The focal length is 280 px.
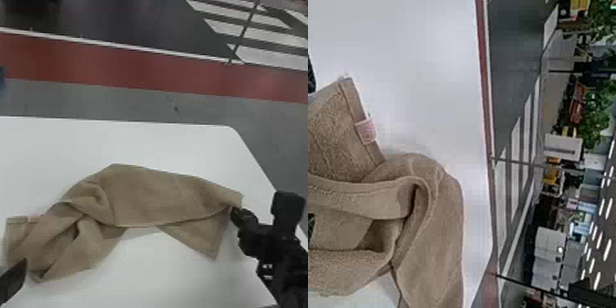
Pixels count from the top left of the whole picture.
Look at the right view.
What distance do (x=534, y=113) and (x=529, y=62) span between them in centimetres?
153.9

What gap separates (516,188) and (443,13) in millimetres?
5782

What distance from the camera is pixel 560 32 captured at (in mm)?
7868

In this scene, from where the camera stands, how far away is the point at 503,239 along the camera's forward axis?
557.8 cm

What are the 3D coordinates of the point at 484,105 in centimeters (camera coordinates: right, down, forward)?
(24.6, -55.6, 328.3)

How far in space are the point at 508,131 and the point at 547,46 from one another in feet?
10.59

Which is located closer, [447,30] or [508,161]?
[447,30]

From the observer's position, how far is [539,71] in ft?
21.41

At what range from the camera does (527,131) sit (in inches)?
244.47

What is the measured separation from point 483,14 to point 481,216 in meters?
2.56

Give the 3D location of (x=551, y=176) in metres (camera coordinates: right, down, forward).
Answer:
(2.759, 0.709, 9.252)

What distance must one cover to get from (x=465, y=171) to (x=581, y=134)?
10535 millimetres

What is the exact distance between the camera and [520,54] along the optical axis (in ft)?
14.95

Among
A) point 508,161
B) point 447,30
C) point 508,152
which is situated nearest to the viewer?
point 447,30

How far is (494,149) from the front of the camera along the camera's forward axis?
157.66 inches

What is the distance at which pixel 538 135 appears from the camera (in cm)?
759.2

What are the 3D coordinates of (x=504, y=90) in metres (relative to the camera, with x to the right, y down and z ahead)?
(0.585, -0.892, 4.023)

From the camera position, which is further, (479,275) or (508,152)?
(508,152)

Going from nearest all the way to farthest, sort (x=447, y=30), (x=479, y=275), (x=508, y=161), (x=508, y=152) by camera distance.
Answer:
1. (x=447, y=30)
2. (x=479, y=275)
3. (x=508, y=161)
4. (x=508, y=152)

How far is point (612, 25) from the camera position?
786.7 centimetres

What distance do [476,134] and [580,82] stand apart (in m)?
13.87

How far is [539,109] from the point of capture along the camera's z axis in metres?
7.06
